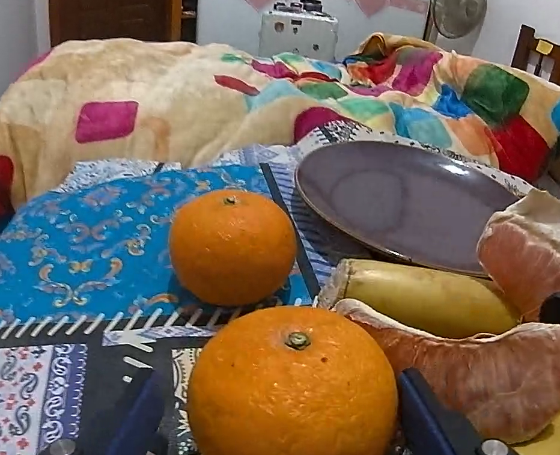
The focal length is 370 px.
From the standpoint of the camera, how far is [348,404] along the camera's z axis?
8.4 centimetres

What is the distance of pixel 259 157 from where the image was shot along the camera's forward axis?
1.457 feet

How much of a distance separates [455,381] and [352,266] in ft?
0.224

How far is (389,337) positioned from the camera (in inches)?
5.02

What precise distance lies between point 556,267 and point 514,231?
26mm

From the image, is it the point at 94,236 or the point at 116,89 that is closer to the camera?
the point at 94,236

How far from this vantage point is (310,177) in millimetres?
269

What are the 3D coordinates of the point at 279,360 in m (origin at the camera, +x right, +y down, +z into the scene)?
(0.000, 0.035, 0.092)

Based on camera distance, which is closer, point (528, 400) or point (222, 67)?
point (528, 400)

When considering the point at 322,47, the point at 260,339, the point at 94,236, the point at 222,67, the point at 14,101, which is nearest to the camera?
the point at 260,339

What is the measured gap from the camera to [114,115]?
18.88 inches

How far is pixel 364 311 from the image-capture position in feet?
0.459

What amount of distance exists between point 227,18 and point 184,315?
201.8 centimetres

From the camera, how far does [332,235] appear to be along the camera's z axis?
0.772 feet

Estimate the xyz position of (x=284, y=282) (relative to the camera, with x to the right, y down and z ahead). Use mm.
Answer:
(2, 30, 197)

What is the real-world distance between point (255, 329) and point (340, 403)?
0.110ft

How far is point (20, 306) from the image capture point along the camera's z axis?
163mm

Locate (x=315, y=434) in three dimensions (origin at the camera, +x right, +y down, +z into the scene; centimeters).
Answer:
(0.9, 5.0, 7.9)

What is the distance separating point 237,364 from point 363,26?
2272 mm

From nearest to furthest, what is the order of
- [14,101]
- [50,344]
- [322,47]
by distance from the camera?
[50,344] < [14,101] < [322,47]

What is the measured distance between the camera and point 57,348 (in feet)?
0.475

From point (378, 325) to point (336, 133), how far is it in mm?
354

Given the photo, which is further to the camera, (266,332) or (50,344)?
(50,344)
